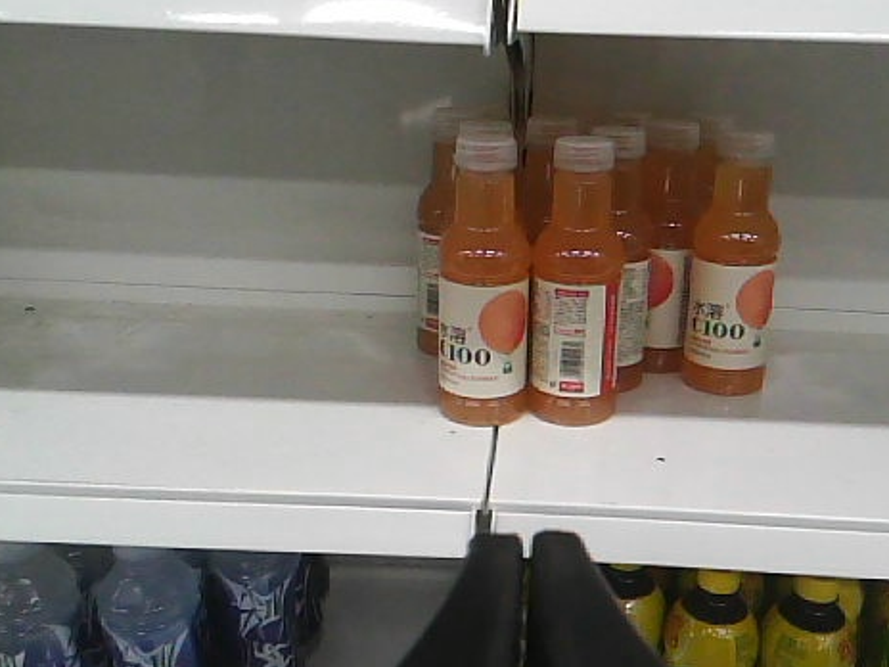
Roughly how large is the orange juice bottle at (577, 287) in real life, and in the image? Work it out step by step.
True size ≈ 19.5 cm
Endpoints: (574, 424), (581, 137)
Size in the image = √((581 - 574)² + (424 - 137)²) = 287 px
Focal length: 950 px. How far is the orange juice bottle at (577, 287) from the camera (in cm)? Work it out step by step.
Distance from the camera = focal length × true size / size in the image = 950 × 19.5 / 287 = 64.5 cm
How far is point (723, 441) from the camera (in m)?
0.652
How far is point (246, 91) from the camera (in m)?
0.812
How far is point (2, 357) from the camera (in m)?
0.748
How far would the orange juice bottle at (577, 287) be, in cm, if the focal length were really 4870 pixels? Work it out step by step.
Distance from the camera = focal length × true size / size in the image = 4870 × 19.5 / 287 = 330.9 cm
